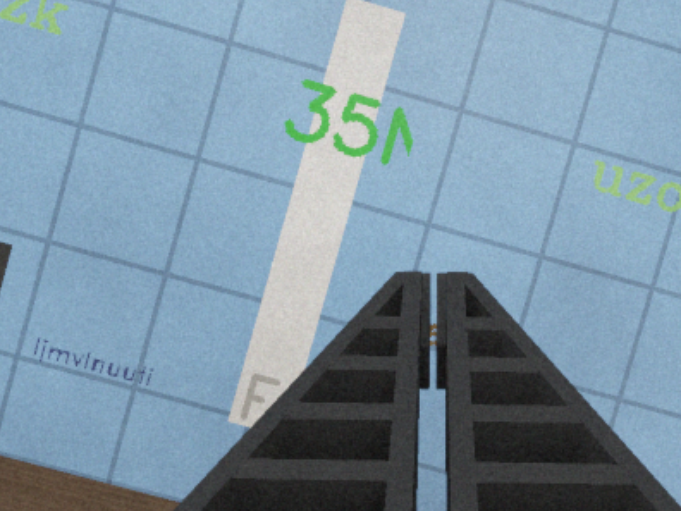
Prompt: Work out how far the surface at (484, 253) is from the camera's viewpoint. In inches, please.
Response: 10 in from the camera.

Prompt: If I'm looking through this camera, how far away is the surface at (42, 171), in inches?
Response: I'd say 10 in.

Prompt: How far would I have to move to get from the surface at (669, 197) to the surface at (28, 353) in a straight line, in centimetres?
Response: Just about 18 cm.

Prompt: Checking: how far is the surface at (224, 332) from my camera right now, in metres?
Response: That's 0.25 m.

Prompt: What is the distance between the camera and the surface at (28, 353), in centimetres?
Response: It's roughly 25 cm from the lens.

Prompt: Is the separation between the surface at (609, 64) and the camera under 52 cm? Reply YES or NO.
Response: YES.

